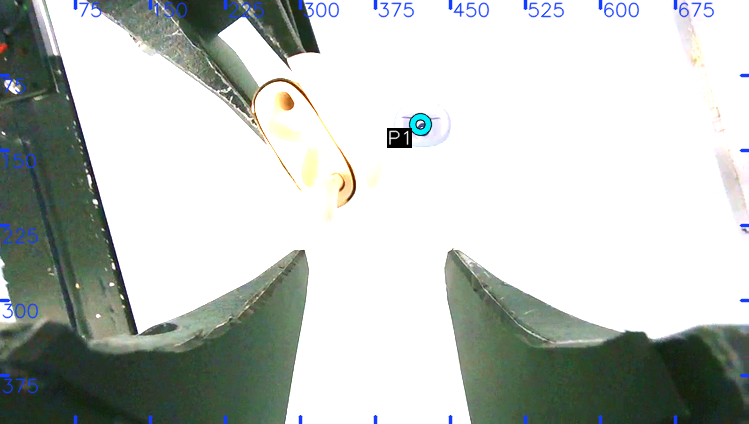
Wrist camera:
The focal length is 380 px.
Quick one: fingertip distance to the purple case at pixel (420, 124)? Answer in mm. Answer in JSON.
{"estimate_mm": 291}

